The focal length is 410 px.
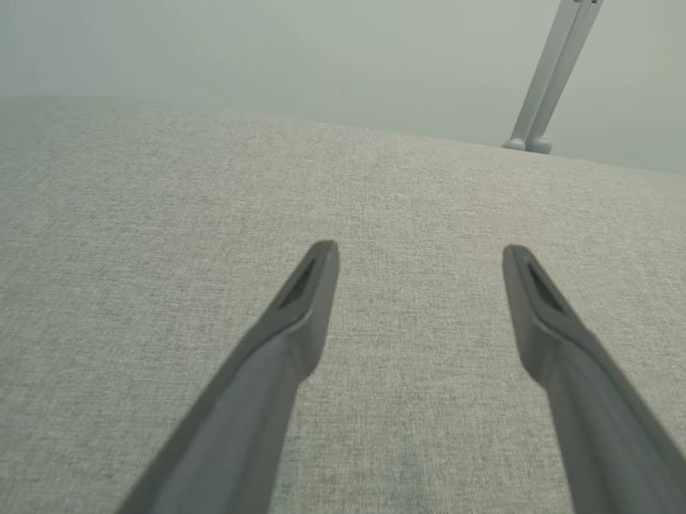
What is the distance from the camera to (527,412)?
0.174m

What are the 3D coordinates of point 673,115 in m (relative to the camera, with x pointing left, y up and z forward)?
(-0.525, 0.227, 0.560)

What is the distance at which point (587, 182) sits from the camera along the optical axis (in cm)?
31.9

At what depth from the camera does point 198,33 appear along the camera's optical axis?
0.514m

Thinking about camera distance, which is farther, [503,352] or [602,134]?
[602,134]

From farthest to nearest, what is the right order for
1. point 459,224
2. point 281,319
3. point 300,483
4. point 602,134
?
1. point 602,134
2. point 459,224
3. point 300,483
4. point 281,319

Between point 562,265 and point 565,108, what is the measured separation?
1.525ft

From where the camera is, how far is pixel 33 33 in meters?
0.517

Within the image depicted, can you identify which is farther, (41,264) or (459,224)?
(459,224)

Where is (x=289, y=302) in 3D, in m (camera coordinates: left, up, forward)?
(0.011, -0.009, 0.088)

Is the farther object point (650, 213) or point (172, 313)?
point (650, 213)

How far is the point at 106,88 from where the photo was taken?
56.0 centimetres

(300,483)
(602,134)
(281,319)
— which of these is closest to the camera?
(281,319)

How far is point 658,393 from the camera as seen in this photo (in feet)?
0.592

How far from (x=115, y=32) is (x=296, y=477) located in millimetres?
566

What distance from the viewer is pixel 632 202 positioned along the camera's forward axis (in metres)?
0.304

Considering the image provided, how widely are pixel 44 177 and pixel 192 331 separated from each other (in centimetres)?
15.7

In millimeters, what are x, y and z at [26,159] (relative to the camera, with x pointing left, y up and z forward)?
(201, 63, 281)

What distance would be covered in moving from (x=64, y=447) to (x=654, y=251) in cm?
34.0

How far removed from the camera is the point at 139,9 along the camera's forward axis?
19.50 inches

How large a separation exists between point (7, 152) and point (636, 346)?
0.403 meters

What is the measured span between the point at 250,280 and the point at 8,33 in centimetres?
54.7

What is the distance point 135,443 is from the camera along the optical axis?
162 mm
